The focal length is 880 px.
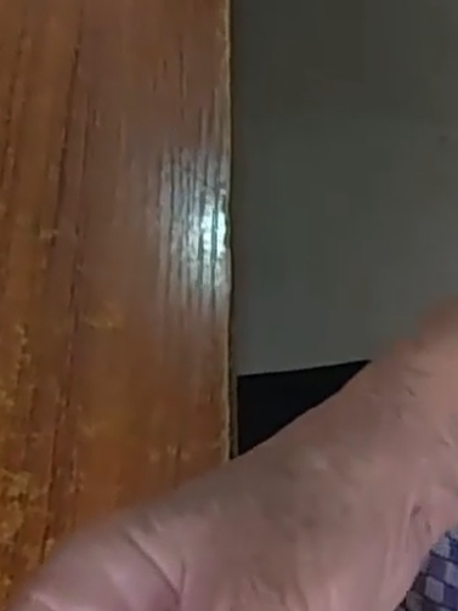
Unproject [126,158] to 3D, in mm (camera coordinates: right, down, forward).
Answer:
(-40, -57, 346)

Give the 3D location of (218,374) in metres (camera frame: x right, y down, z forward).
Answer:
(-0.003, 0.023, 0.297)

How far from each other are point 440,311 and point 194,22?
8.09 inches

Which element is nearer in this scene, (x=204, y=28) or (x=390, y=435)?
(x=390, y=435)

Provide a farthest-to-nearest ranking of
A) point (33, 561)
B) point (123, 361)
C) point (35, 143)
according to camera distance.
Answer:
1. point (35, 143)
2. point (123, 361)
3. point (33, 561)

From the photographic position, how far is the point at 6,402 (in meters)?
0.292

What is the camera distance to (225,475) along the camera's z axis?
20.6 centimetres

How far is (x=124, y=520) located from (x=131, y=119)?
20.2 centimetres

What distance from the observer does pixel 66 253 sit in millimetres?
323

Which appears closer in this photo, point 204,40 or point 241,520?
point 241,520

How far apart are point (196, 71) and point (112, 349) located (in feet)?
0.445

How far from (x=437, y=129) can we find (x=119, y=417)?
0.950m

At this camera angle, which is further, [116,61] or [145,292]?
[116,61]

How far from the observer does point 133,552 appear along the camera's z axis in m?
0.189

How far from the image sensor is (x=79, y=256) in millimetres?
322

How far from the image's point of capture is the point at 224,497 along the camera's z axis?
0.196 m

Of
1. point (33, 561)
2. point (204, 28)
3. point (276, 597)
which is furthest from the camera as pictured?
point (204, 28)

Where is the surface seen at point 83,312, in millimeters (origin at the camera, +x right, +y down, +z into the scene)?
(-51, 3, 310)

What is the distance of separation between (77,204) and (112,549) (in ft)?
0.571

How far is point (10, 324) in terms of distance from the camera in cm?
30.7

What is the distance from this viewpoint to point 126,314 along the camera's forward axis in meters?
0.308

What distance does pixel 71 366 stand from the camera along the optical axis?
29.8cm

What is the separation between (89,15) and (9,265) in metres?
0.131
